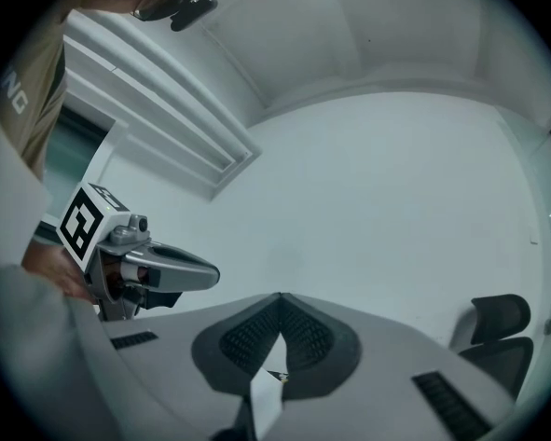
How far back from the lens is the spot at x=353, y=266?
Roughly 51.8 centimeters.
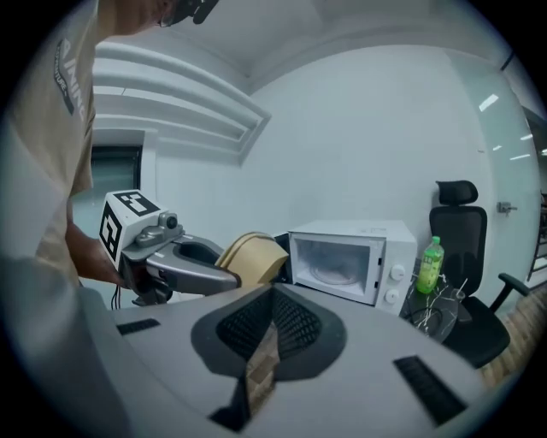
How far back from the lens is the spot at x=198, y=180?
Roughly 110.9 centimeters.
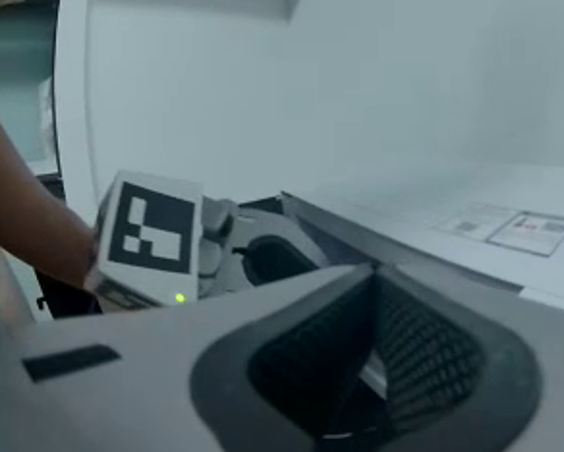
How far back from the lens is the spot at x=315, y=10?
Roughly 104.9 centimeters.
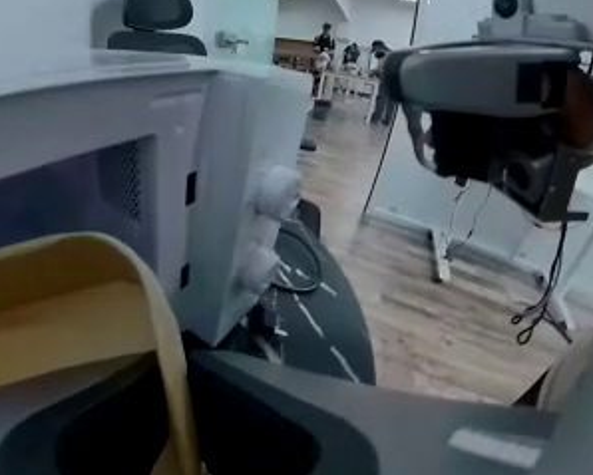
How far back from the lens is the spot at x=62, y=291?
Roughly 11.1 centimeters.
